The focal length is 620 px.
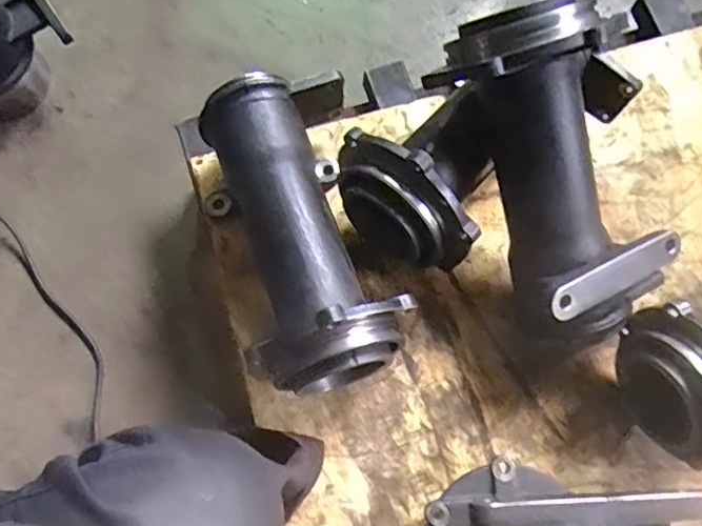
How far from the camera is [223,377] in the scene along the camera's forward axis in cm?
79.6

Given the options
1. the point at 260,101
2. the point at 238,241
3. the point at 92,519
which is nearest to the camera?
the point at 92,519

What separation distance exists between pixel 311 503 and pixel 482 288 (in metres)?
0.289

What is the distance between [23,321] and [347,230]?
446mm

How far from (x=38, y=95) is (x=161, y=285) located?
0.985 feet

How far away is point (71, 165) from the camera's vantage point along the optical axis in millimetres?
808

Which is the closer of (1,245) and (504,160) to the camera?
(504,160)

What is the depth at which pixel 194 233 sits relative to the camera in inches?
32.46

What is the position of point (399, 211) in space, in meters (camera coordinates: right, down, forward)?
(0.045, -0.047, 0.582)

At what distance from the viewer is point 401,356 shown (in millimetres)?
651

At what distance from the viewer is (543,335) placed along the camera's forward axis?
0.581m

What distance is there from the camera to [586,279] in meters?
0.530

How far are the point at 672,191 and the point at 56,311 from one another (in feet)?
2.497

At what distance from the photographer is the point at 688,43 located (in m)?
0.743

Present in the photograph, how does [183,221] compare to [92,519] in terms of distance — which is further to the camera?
[183,221]

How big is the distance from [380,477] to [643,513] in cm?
28.5

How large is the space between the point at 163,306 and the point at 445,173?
0.419 m

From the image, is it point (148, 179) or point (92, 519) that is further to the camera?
point (148, 179)

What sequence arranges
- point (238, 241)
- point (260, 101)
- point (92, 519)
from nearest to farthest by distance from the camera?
1. point (92, 519)
2. point (260, 101)
3. point (238, 241)

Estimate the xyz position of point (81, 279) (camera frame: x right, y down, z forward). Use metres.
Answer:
(-0.354, 0.022, 0.798)

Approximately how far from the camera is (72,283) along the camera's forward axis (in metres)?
0.795

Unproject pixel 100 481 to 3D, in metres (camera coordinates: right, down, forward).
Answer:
(-0.128, 0.112, 0.306)

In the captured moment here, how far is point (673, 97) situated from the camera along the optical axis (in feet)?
2.402
